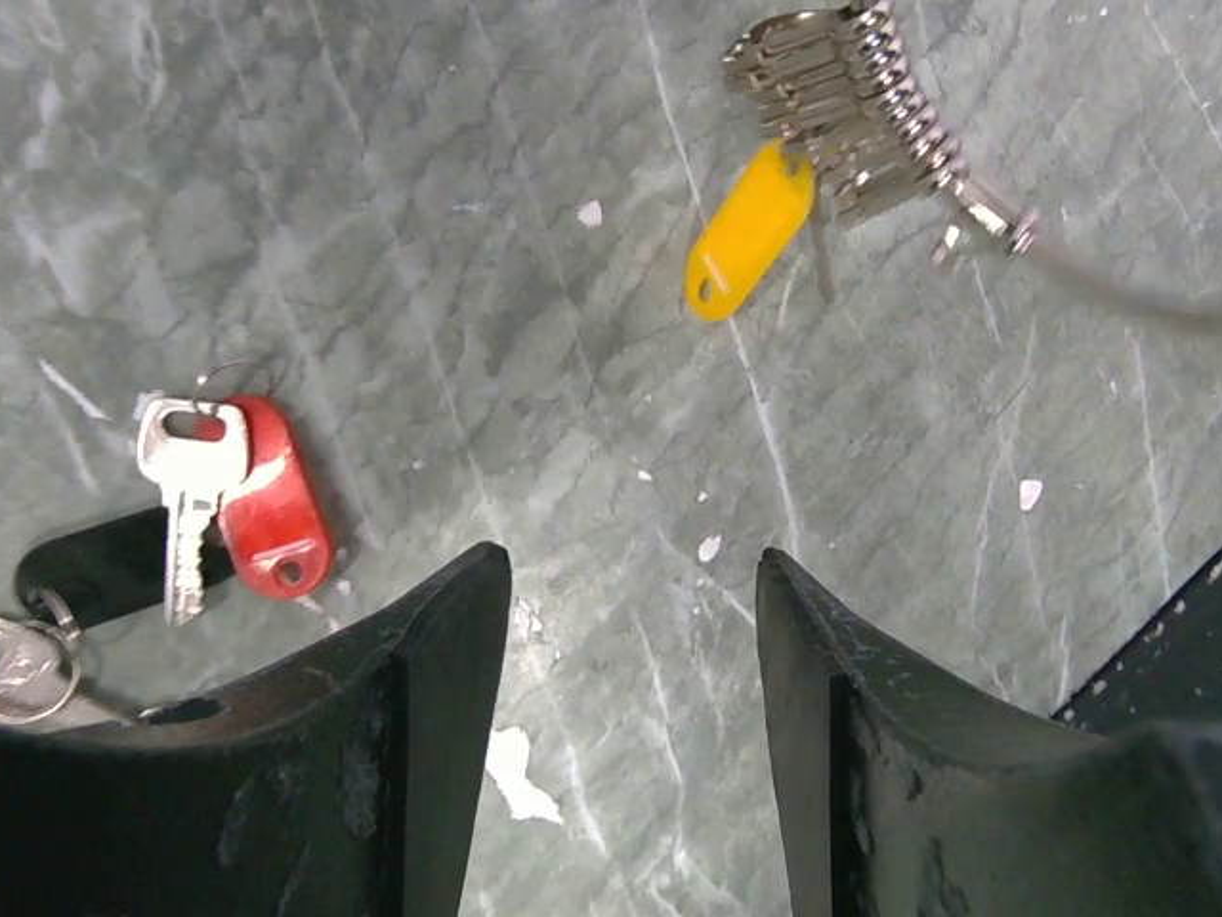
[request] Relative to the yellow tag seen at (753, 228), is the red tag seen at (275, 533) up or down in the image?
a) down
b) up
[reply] a
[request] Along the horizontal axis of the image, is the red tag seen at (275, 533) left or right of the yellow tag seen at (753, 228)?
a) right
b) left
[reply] b
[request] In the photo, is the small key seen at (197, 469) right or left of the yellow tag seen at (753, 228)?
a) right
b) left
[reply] b
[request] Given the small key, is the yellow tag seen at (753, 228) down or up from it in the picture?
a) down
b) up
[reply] b
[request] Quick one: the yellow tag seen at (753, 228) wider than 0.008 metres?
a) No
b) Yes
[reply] b
